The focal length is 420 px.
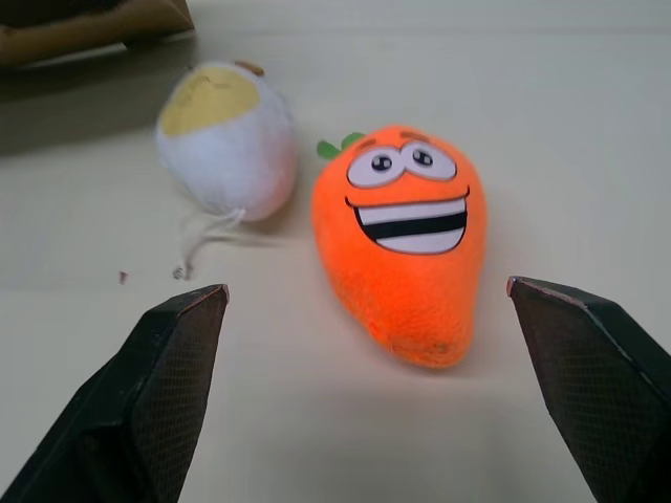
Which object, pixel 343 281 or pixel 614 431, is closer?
pixel 614 431

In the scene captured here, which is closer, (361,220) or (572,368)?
(572,368)

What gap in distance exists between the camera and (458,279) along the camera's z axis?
0.143 metres

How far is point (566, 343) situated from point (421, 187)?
0.285 feet

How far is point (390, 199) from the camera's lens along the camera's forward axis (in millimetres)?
153

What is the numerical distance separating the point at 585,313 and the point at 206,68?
0.603ft

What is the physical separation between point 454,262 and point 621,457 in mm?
84

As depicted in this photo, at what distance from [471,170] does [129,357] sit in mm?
146

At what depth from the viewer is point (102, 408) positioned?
58mm

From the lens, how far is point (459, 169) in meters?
0.164

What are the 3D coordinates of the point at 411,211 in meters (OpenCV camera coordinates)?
(0.030, -0.014, 0.150)

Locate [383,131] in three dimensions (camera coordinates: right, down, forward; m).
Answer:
(0.023, -0.051, 0.178)

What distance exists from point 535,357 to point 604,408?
24mm

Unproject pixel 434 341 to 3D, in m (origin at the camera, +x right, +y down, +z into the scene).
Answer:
(0.035, 0.030, 0.139)

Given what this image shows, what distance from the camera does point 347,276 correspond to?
0.150 m

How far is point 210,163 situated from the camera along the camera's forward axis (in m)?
0.177

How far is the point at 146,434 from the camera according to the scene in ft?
0.201

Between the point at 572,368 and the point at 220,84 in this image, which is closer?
the point at 572,368

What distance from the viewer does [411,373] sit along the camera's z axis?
0.153 meters

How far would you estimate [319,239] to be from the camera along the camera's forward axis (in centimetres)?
16.3

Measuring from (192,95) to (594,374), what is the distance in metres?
0.182
